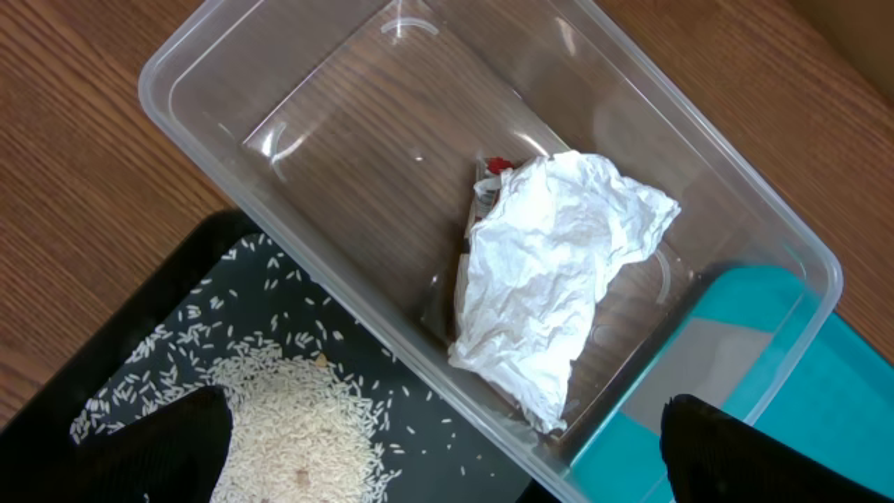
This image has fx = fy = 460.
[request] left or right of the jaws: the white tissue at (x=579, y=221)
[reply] right
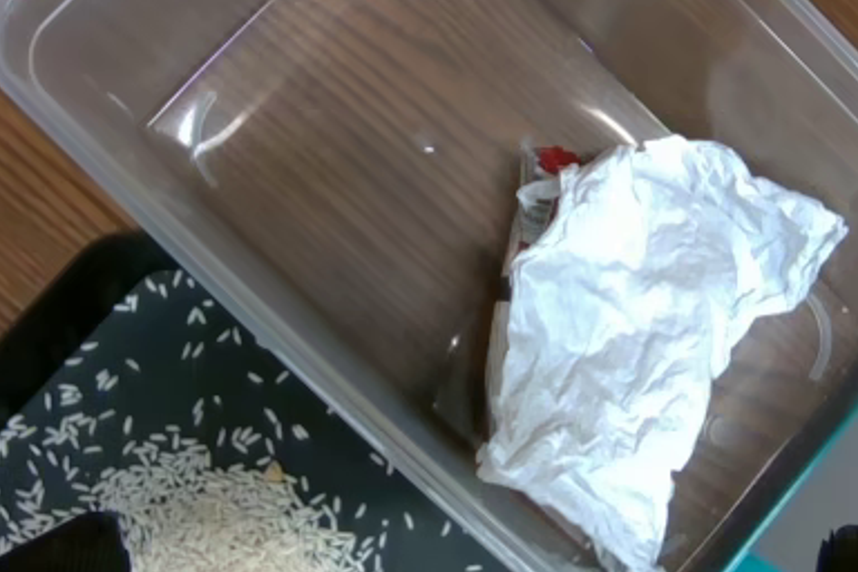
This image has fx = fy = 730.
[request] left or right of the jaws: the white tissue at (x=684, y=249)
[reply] right
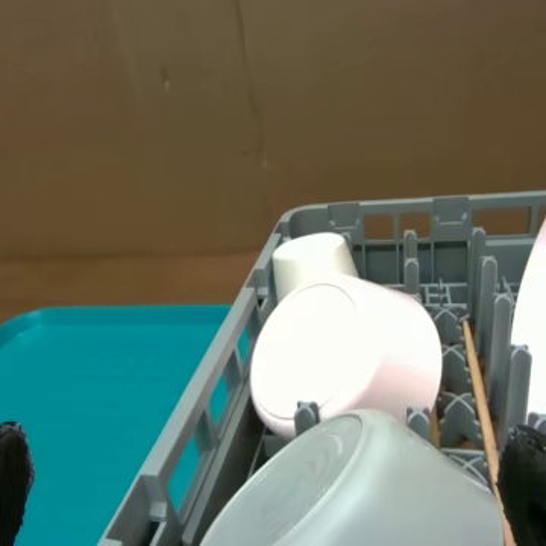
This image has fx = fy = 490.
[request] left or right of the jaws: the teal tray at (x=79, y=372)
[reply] left
